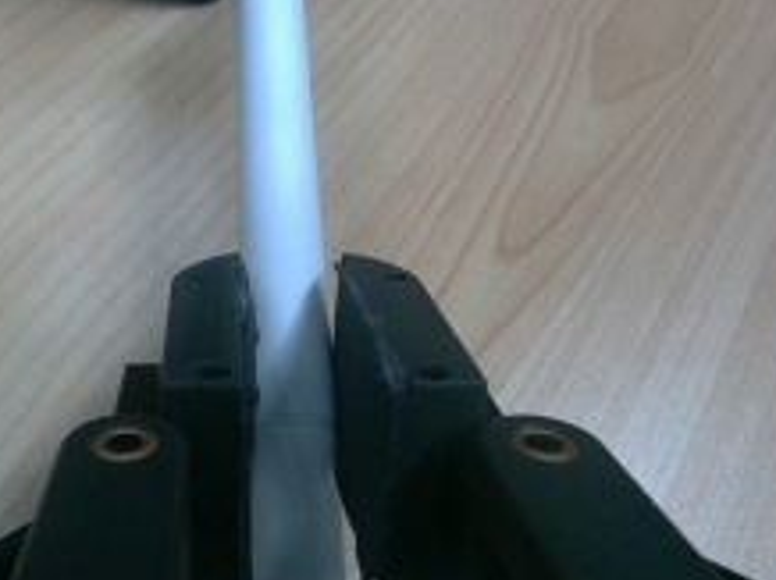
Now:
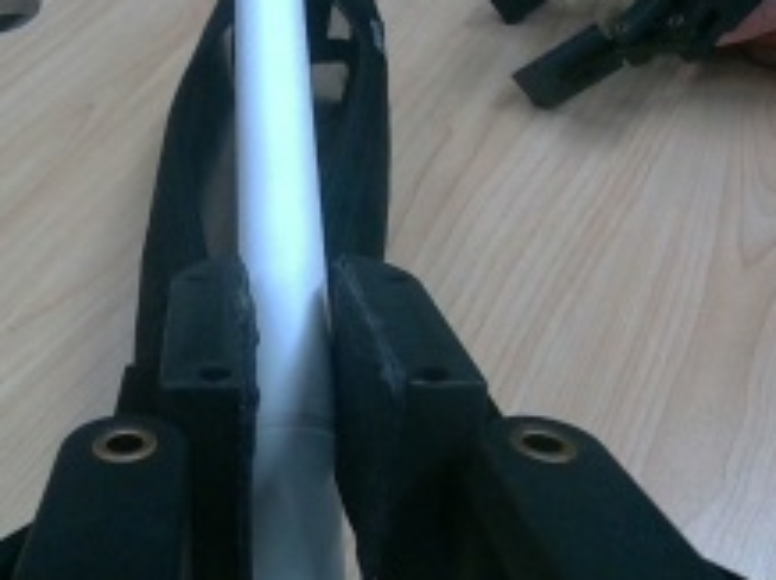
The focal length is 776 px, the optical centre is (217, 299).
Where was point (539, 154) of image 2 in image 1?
out of view
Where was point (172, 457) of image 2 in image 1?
on the gripper
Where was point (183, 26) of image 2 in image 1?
out of view
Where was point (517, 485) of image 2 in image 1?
on the gripper
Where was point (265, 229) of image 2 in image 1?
moved
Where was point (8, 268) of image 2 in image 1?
out of view
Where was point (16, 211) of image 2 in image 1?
out of view
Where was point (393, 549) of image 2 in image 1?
on the gripper
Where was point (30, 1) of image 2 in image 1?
out of view
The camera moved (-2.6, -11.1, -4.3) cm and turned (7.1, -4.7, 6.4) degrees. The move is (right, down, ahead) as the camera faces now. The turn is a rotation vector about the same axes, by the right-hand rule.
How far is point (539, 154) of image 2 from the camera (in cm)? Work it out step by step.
Match in image 1: out of view, so can't triangulate
Depth by eye ≈ 33.7 cm
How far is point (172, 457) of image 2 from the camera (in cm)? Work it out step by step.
Match in image 1: it moves with the camera, so can't triangulate
Depth by eye ≈ 7.2 cm
